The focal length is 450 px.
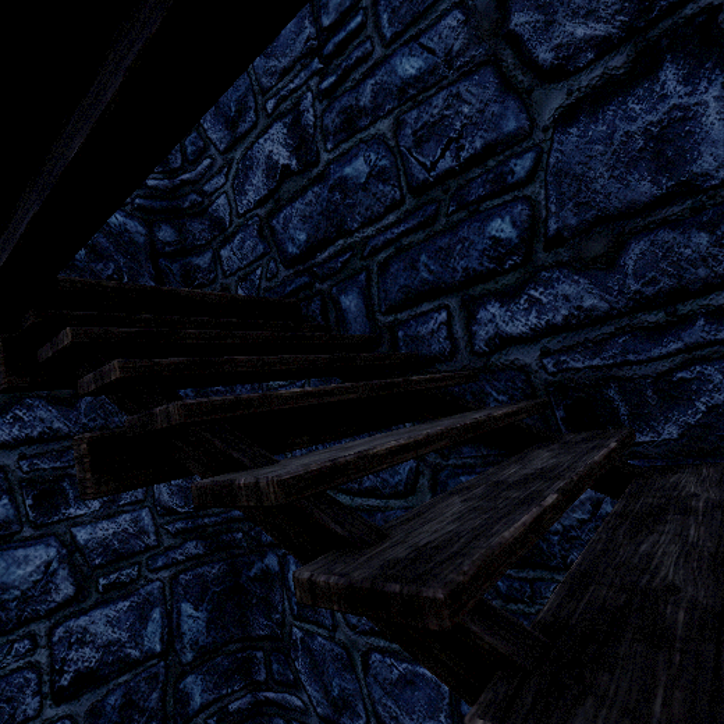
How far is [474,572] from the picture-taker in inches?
29.4

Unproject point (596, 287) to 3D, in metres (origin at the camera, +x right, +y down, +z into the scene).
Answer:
(1.18, -0.37, 2.35)

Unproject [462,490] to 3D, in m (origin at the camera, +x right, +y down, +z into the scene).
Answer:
(0.30, 0.39, 1.35)

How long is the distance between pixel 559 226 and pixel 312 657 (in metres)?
3.76

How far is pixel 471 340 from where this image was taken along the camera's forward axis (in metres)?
2.77

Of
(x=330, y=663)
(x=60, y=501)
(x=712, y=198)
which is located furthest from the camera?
(x=330, y=663)

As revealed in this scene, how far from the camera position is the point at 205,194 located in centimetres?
443

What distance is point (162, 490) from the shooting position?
12.8 ft

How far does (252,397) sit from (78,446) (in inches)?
22.0

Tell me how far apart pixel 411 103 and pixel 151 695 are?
488cm

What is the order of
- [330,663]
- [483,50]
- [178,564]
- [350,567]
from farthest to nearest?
1. [178,564]
2. [330,663]
3. [483,50]
4. [350,567]

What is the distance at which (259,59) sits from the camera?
387cm

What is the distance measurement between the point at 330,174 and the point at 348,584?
321 cm

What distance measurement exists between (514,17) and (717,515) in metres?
2.65

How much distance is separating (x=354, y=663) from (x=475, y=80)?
13.5 ft

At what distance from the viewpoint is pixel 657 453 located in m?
2.21

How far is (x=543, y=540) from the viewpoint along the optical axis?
2532 mm

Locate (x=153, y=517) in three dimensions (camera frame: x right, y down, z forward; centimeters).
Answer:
(-185, 138, 379)

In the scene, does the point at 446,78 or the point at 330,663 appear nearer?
the point at 446,78

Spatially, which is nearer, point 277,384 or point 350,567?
point 350,567

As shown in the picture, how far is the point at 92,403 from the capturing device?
3611 millimetres

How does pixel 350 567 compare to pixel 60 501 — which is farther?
pixel 60 501

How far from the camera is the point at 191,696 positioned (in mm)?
3687
